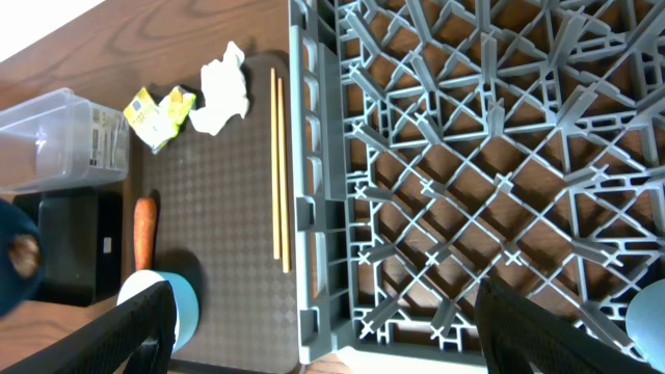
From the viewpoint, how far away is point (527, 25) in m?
0.298

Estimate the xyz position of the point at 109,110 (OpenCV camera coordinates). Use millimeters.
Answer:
(-344, -117, 523)

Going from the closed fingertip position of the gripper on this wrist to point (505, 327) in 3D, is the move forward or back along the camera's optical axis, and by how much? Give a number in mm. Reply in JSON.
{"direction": "back", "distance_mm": 24}

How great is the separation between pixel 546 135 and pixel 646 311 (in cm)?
14.9

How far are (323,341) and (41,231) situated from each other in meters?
0.651

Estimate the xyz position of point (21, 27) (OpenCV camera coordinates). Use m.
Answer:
(-0.626, -0.321, 0.681)

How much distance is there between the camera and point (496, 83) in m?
0.309

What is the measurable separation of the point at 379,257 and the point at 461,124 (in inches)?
5.88

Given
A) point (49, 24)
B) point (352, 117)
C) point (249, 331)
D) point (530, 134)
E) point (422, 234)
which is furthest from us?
point (49, 24)

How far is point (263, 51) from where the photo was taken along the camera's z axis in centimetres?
44.8

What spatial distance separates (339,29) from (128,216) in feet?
1.411

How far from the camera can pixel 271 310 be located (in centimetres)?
40.5

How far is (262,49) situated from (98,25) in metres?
0.402

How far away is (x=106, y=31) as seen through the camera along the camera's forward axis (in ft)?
2.003

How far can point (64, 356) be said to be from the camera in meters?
0.064

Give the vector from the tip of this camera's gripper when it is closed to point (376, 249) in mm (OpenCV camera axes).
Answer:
(44, 25, 217)

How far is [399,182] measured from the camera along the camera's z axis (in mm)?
341

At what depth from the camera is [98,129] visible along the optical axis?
0.500 meters

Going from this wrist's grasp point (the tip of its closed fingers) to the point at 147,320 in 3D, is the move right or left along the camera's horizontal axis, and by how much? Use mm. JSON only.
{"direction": "left", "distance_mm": 47}

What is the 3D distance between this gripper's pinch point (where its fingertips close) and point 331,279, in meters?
0.241

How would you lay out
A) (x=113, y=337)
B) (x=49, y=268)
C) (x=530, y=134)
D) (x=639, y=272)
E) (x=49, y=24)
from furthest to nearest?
1. (x=49, y=24)
2. (x=49, y=268)
3. (x=530, y=134)
4. (x=639, y=272)
5. (x=113, y=337)

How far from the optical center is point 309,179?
1.049 ft

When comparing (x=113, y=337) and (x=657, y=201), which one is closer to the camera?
(x=113, y=337)

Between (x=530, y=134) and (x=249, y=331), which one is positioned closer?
(x=530, y=134)

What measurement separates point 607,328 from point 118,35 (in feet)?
2.523

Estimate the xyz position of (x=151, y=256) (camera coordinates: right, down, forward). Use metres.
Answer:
(-0.263, 0.105, 0.496)

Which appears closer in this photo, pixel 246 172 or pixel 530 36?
pixel 530 36
